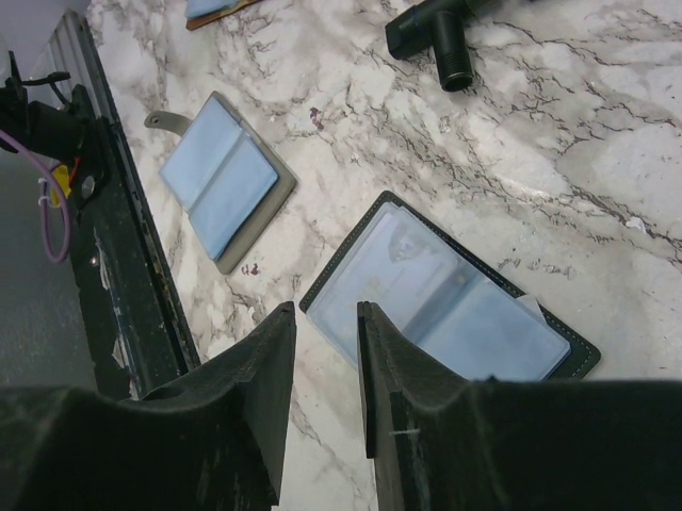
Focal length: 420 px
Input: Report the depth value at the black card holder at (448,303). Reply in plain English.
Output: The estimated depth of the black card holder at (448,303) from the camera is 9.4 in.
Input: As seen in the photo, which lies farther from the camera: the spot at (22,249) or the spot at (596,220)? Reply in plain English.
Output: Of the spot at (22,249) and the spot at (596,220), the one farther from the camera is the spot at (22,249).
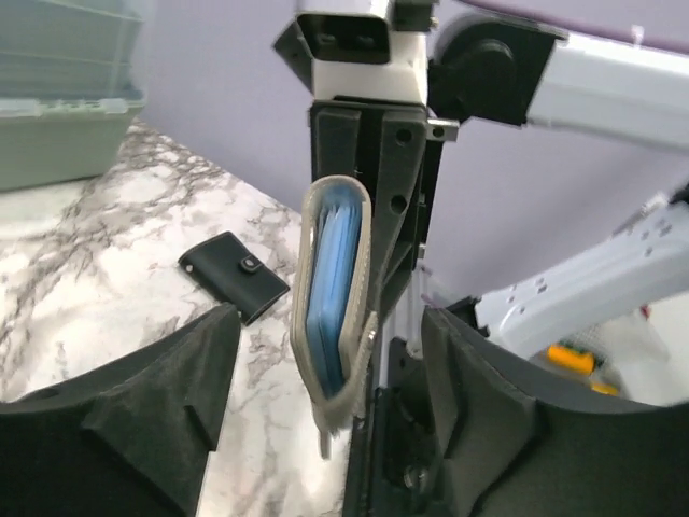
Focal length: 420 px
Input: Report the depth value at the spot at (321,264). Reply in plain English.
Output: The estimated depth of the spot at (321,264) from the camera is 5.6 in.
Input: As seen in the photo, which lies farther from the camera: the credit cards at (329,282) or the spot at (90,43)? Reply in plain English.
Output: Of the credit cards at (329,282) and the spot at (90,43), the one farther from the camera is the spot at (90,43).
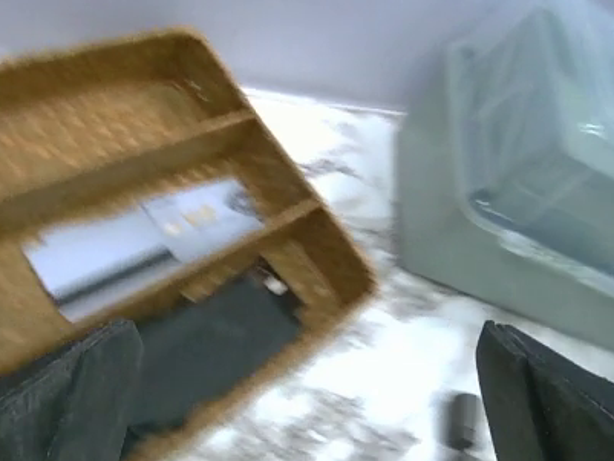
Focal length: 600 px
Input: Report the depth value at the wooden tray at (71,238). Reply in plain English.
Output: The estimated depth of the wooden tray at (71,238) from the camera is 15.8 in.
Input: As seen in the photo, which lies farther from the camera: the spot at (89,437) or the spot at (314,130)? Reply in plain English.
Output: Of the spot at (89,437) and the spot at (314,130), the one farther from the camera is the spot at (314,130).
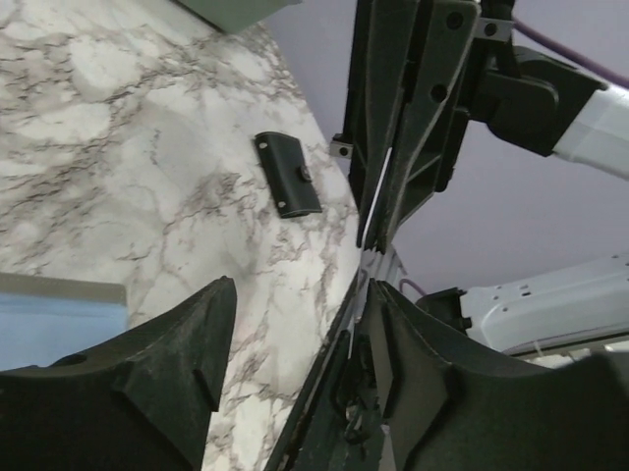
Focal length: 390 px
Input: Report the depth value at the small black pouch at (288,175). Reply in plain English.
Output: The estimated depth of the small black pouch at (288,175) from the camera is 18.2 in.
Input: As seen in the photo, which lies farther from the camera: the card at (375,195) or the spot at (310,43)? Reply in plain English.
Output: Of the card at (375,195) and the spot at (310,43), the one farther from the camera is the spot at (310,43).
